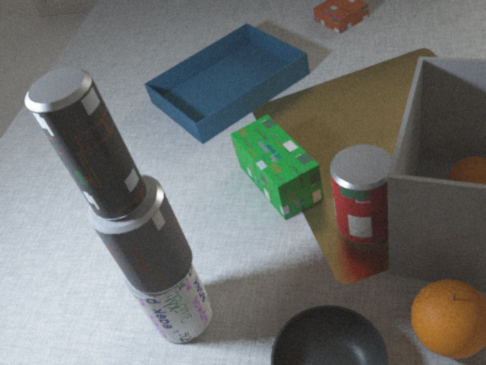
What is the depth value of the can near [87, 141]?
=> Roughly 40.8 centimeters.
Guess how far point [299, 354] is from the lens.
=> Maybe 57.8 centimeters.
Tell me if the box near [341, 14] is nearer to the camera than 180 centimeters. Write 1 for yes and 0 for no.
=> 1
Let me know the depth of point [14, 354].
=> Roughly 66.3 centimeters from the viewpoint.
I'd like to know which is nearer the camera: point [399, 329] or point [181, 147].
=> Looks like point [399, 329].
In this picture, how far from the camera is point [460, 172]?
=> Point [460, 172] sits about 63.6 centimeters away.
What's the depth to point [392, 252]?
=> Estimated at 59.6 centimeters.
